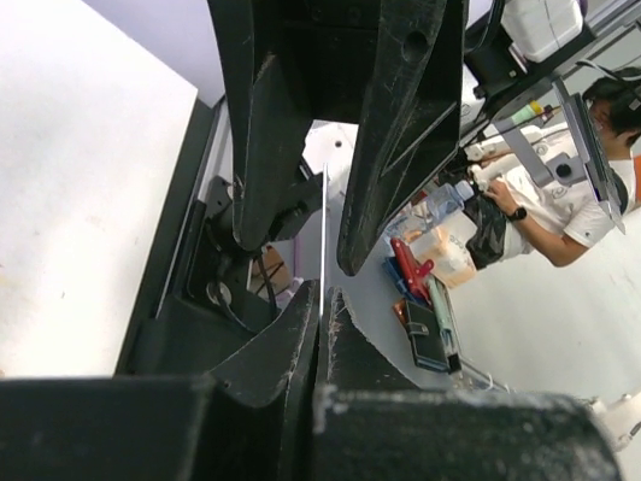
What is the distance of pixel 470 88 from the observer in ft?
1.56

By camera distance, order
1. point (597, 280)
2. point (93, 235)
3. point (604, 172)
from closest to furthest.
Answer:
1. point (93, 235)
2. point (604, 172)
3. point (597, 280)

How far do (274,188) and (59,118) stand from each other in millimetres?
383

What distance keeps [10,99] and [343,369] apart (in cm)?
49.0

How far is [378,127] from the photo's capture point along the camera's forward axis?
0.15 metres

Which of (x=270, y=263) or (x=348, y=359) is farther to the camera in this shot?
(x=270, y=263)

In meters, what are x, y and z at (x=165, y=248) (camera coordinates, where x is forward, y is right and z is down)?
(0.489, -0.157, 0.009)

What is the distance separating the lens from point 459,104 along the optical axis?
18.3cm

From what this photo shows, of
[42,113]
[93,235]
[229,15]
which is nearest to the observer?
[229,15]

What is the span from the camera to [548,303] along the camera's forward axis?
92.27 inches

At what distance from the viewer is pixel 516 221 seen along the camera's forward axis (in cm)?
172.5

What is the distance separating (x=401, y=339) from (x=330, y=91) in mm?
586

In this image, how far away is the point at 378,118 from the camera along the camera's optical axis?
154 millimetres

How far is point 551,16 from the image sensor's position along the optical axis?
383mm

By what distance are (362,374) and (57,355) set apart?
34.3cm

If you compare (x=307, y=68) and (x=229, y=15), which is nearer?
(x=229, y=15)

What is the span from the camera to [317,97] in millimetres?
209

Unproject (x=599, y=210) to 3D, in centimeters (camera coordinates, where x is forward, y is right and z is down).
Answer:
(158.8, 96.4, -10.4)

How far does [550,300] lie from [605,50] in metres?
1.92

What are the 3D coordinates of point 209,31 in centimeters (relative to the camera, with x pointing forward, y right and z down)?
(67.6, -15.8, -29.6)

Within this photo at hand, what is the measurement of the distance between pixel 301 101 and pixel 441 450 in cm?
19.1

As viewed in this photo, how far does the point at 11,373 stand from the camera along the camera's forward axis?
12.72 inches

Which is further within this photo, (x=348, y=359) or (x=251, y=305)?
(x=251, y=305)
